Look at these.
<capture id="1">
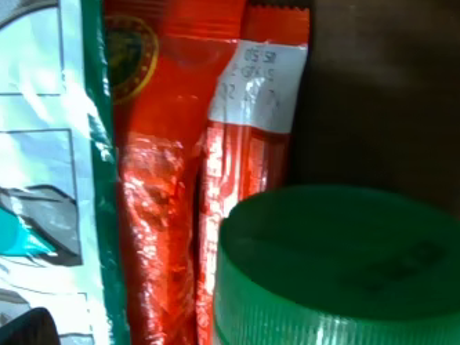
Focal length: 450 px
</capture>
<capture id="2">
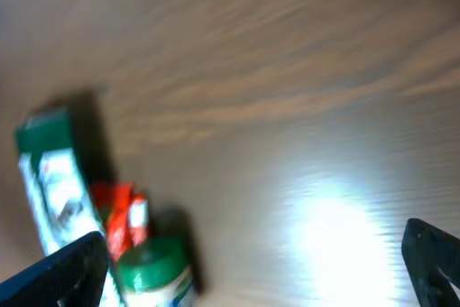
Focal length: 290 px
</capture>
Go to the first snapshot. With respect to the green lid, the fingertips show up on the left side of the frame.
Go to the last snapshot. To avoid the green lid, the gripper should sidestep right.
